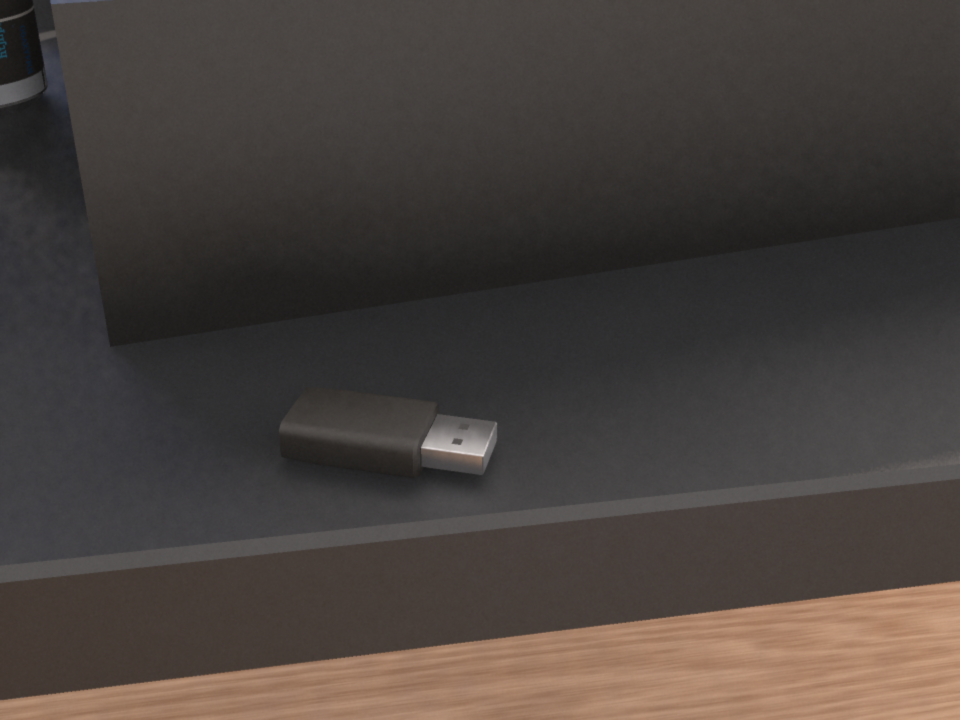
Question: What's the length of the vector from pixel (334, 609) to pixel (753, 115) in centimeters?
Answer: approximately 16.4 cm

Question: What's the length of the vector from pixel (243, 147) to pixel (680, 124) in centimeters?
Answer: approximately 10.7 cm

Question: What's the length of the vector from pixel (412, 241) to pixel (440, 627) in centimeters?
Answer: approximately 9.7 cm

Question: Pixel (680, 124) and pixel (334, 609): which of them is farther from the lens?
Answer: pixel (680, 124)

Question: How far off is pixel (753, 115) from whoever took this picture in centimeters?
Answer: approximately 28.5 cm

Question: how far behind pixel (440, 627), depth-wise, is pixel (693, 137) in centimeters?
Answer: approximately 7.1 cm

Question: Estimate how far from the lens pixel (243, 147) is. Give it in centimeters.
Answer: approximately 24.4 cm

